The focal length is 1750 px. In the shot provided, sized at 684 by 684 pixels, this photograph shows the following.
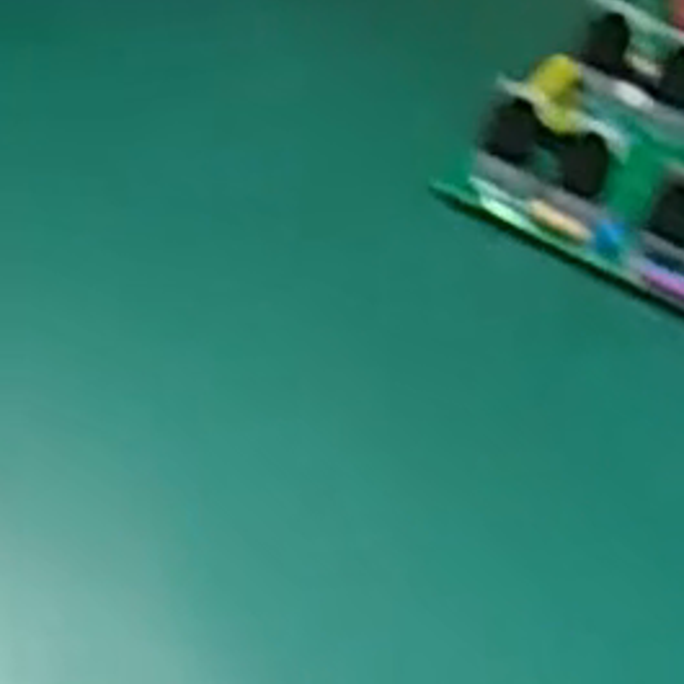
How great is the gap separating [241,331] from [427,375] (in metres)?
0.058

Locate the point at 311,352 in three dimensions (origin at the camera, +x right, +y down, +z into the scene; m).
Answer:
(-0.009, 0.003, 0.509)

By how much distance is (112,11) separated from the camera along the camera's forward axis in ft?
1.890

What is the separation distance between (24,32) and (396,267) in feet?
0.499

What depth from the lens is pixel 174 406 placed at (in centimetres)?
51.3

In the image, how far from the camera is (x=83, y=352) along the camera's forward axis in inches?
20.43

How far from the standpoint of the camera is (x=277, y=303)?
1.695ft

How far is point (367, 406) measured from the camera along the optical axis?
1.644 feet

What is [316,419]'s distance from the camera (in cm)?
50.6

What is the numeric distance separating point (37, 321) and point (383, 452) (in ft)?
0.357

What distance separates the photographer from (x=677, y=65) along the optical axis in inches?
20.08

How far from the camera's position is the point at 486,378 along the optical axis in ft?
1.592

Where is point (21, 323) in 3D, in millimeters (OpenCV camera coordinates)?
(-92, -5, 521)

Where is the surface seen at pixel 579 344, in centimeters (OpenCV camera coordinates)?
(6.4, 0.1, 47.4)

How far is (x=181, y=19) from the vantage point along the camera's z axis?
0.573m

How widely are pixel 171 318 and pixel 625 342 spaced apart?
5.35 inches

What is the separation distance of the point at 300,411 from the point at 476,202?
78 millimetres
